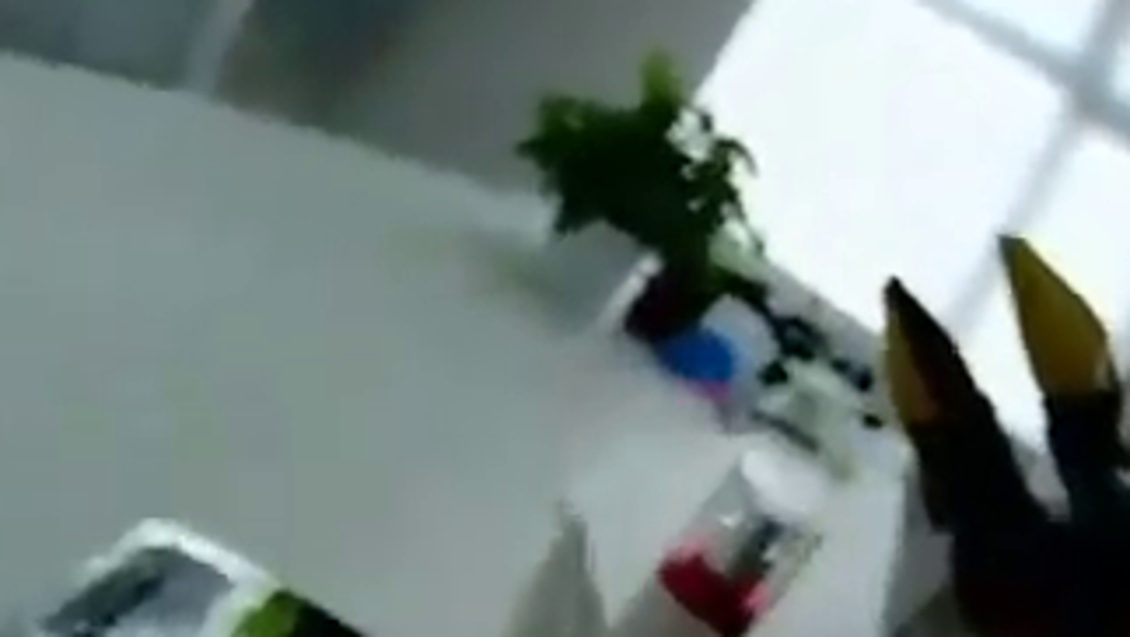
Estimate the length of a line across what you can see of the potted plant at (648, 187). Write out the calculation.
Actual size ≈ 34.7 cm
Endpoints: (582, 100), (721, 284)
Apparent size = √((721 - 582)² + (284 - 100)²) = 231 px
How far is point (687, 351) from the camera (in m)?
1.017
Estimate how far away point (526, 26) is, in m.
2.554
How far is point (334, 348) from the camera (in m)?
0.544
